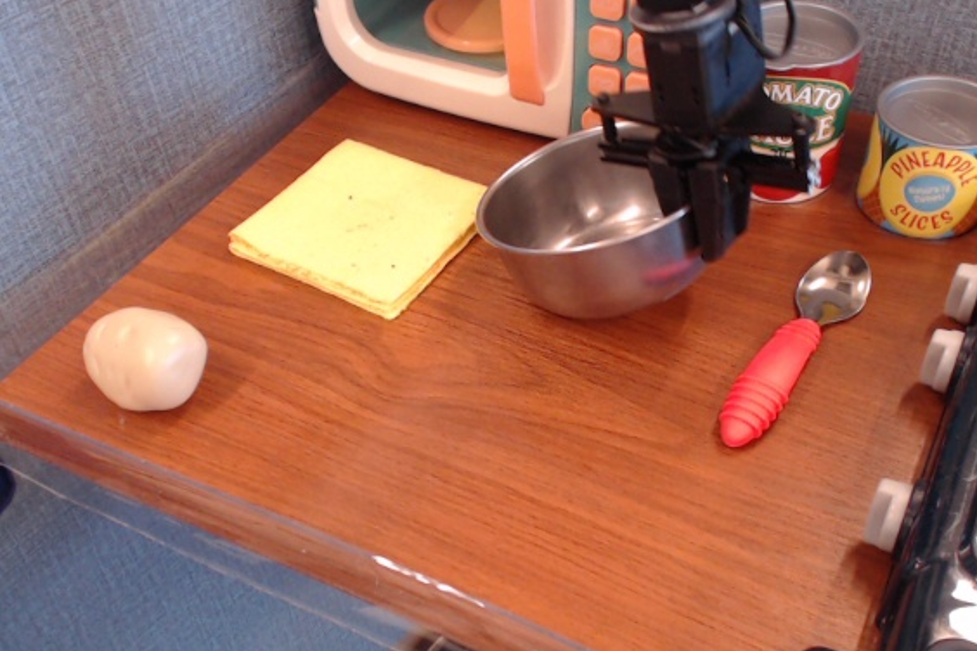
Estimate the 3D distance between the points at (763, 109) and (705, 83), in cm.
3.0
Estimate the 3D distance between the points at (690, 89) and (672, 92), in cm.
0.9
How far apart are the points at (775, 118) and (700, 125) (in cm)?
2.9
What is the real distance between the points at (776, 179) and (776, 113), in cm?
2.6
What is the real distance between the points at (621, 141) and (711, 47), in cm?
7.4
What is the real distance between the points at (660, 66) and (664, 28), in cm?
2.3
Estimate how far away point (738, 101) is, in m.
0.429
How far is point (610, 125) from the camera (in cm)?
46.1
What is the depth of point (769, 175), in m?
0.424
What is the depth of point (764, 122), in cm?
41.4
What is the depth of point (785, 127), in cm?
40.8
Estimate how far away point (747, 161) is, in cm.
42.9
